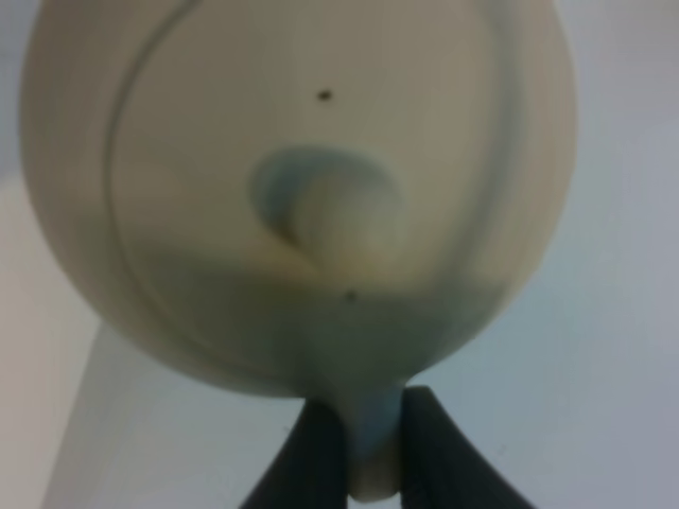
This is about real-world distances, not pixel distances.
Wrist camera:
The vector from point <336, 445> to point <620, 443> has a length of 0.289 m.
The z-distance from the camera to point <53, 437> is 0.335 m.
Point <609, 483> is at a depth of 0.347 m.
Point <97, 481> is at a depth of 0.352 m.
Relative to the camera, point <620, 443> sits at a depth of 0.337 m.
